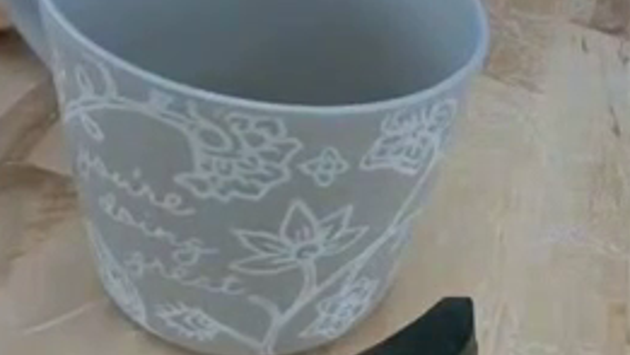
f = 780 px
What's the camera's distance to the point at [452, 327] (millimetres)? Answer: Its depth is about 91 millimetres.
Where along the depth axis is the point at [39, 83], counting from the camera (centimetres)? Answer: The point at [39, 83] sits about 30.0 centimetres away.
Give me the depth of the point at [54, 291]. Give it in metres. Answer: I'd estimate 0.230 metres.
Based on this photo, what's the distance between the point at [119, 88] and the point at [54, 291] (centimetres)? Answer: Best guess: 8.9 centimetres.
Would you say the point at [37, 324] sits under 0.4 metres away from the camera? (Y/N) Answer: Y
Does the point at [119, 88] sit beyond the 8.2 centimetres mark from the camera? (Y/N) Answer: Y
